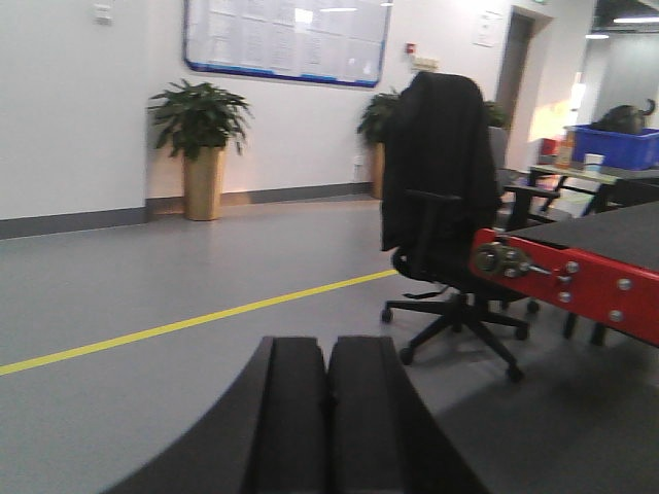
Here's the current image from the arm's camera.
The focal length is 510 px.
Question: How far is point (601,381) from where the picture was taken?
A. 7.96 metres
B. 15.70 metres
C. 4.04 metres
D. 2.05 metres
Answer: D. 2.05 metres

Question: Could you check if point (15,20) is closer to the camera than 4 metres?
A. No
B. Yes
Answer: B. Yes

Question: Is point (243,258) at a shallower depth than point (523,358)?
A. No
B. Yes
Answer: A. No

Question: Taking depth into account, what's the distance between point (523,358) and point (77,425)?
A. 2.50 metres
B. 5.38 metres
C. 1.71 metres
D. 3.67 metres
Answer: C. 1.71 metres

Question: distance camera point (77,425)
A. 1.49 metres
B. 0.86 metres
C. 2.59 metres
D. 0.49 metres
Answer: A. 1.49 metres

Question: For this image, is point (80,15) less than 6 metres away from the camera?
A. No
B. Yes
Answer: B. Yes

